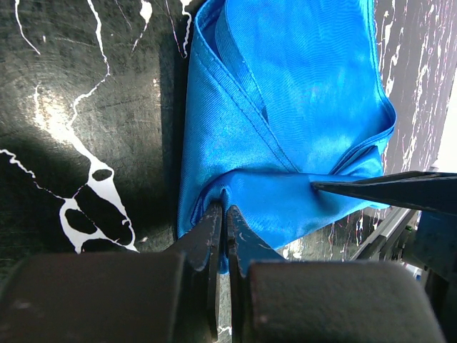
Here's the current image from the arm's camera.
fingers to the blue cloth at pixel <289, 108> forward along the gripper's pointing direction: 0.071 meters
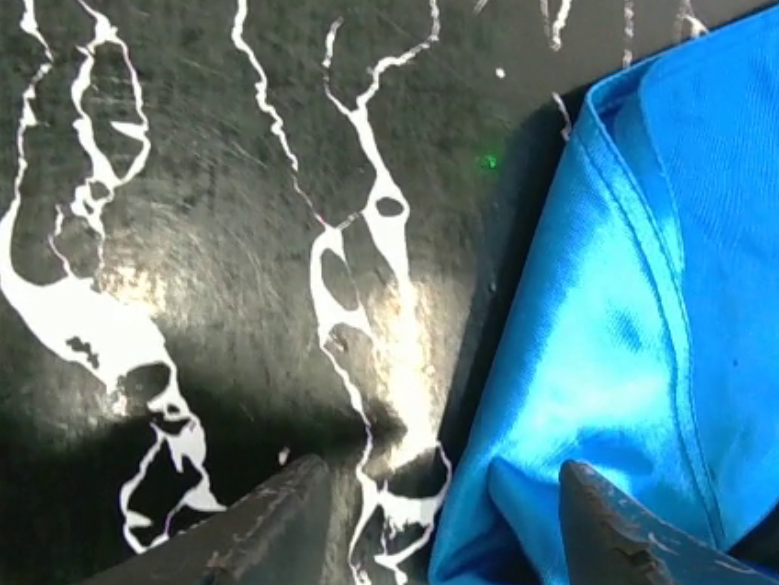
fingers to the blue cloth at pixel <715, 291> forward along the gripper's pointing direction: 0.085 meters
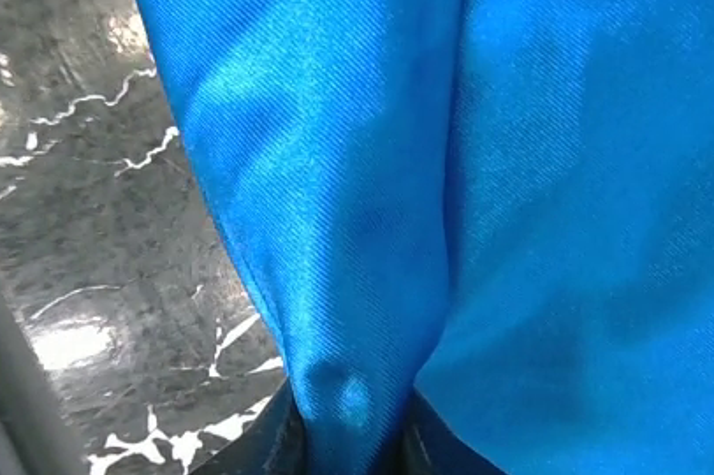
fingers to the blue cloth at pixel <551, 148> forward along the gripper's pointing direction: 0.022 meters
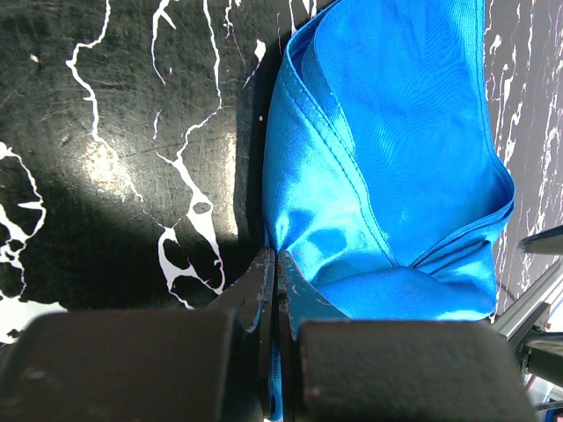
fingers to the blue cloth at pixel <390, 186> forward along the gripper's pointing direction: 0.060 meters
